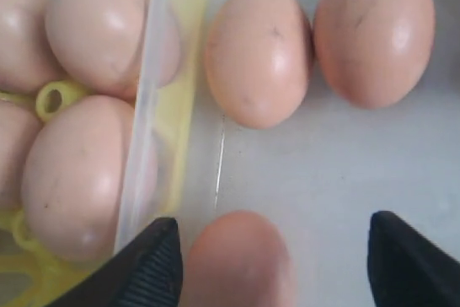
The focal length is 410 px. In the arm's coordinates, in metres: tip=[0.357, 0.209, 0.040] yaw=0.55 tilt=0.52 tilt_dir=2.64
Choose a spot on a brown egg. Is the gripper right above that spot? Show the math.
Brown egg: at (19, 124)
Where the gripper would land: (306, 222)
Offset right in the image ≈ -0.098 m
Offset up in the image ≈ 0.037 m
Image right, in the arm's axes = (cos(yaw), sin(yaw)) = (cos(0.55), sin(0.55)) = (0.853, 0.523)
Image up, in the arm's axes = (-sin(yaw), cos(yaw)) = (-0.523, 0.853)
Move = offset right · image right + offset up · image up = -0.098 · (0.853, 0.523) + 0.037 · (-0.523, 0.853) = (-0.103, -0.020) m
New position = tip + move = (0.357, 0.209) + (-0.103, -0.020) = (0.254, 0.189) m
Length of the move = √((-0.103)² + (-0.020)²) = 0.105 m
Lined up (within 0.02 m)? 0.105 ≥ 0.02, so no
